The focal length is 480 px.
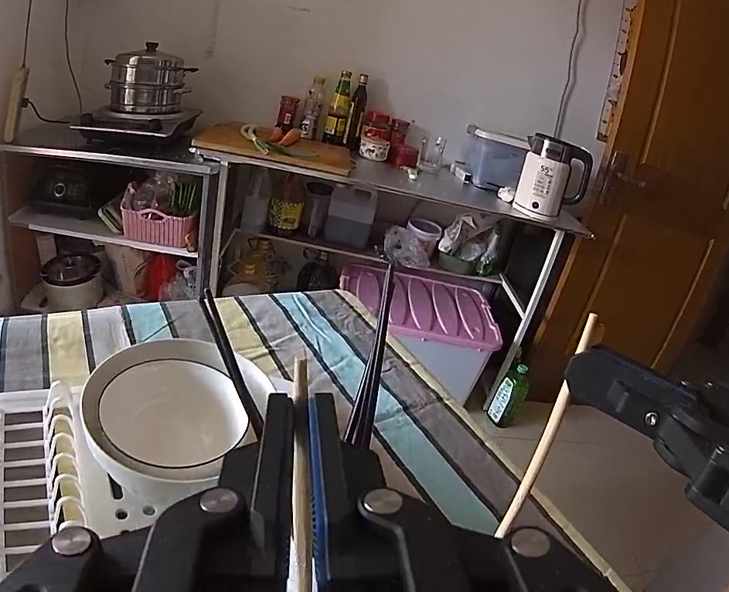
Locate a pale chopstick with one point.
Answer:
[300, 517]

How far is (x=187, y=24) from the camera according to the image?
1.400 m

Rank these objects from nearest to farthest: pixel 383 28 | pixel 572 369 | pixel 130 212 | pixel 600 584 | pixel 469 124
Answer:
pixel 600 584
pixel 572 369
pixel 130 212
pixel 383 28
pixel 469 124

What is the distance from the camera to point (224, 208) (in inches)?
51.76

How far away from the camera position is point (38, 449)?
324mm

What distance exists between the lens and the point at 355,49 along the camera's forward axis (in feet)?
4.888

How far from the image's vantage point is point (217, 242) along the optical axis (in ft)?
4.386

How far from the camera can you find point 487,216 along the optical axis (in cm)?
161.4

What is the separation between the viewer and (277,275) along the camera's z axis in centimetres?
174.5

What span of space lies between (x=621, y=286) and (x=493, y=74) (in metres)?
0.888

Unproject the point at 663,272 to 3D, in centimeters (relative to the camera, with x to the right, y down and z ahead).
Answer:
(114.9, -8.0, 155.2)

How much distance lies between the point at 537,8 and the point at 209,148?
126.9 centimetres

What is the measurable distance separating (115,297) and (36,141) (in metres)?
0.628

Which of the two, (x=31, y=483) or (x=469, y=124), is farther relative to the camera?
(x=469, y=124)

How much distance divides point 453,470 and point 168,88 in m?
1.323

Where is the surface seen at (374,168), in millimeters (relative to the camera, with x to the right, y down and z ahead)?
(36, -390, 1420)

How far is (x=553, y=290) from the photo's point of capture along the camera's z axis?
5.170ft

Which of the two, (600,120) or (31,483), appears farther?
(600,120)

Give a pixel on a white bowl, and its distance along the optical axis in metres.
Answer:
(163,424), 0.340 metres
